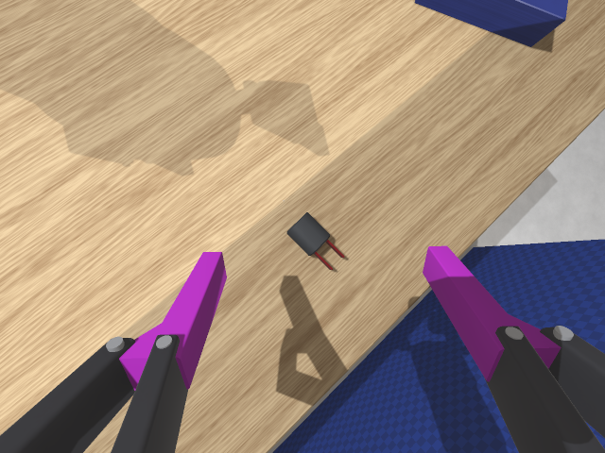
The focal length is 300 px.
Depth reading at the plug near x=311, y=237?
0.210 m
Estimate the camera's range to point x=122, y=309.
0.202 m
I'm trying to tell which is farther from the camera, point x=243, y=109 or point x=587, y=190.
point x=587, y=190
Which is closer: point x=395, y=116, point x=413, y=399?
point x=395, y=116
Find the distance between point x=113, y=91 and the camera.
0.218 m
